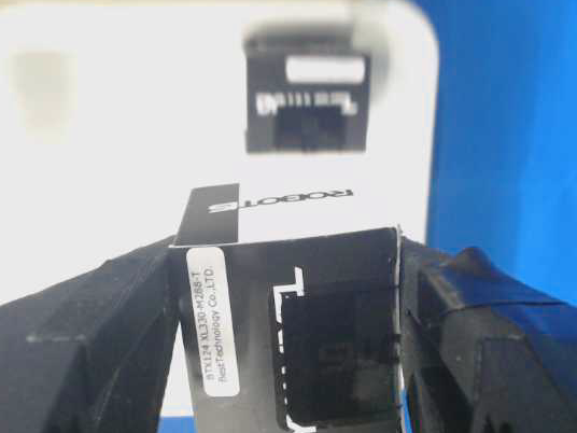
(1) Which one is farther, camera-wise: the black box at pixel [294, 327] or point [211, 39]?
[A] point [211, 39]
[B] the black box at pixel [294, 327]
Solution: [A] point [211, 39]
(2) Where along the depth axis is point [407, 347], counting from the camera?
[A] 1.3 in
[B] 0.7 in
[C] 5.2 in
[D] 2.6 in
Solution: [C] 5.2 in
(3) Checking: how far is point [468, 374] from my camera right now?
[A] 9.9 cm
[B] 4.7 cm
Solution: [A] 9.9 cm
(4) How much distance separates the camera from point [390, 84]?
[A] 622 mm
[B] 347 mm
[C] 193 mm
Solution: [B] 347 mm
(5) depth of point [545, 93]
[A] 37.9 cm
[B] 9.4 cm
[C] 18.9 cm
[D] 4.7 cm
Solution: [A] 37.9 cm
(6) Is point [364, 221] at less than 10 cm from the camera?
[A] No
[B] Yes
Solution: [A] No
